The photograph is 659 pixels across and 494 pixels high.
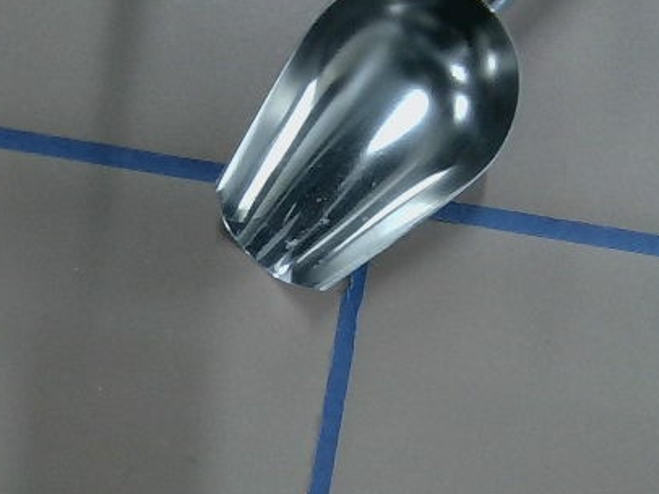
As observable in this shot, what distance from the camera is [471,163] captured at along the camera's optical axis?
337mm

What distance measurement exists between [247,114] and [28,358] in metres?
0.159

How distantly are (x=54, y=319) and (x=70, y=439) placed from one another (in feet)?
0.193

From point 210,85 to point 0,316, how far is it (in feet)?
0.495

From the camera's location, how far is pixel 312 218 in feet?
1.145

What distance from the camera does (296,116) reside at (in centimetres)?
34.6

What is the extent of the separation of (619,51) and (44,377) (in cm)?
31.8

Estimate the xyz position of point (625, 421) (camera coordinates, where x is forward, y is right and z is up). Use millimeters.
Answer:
(366, 143, -84)

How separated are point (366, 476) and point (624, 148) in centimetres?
20.1

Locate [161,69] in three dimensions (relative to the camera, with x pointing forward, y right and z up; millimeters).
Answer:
(362, -81, 86)

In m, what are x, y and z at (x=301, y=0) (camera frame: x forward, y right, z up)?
(0.366, -0.014, 0.118)

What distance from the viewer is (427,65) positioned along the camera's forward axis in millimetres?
339

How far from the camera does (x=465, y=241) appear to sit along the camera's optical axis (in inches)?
14.38

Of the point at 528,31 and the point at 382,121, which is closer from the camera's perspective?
the point at 382,121

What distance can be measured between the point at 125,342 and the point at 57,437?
57 mm

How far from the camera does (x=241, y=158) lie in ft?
1.150

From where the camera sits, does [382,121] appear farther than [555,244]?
No

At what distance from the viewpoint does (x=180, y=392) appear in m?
0.359

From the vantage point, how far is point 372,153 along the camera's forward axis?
0.345m

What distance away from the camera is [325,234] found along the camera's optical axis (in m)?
0.349
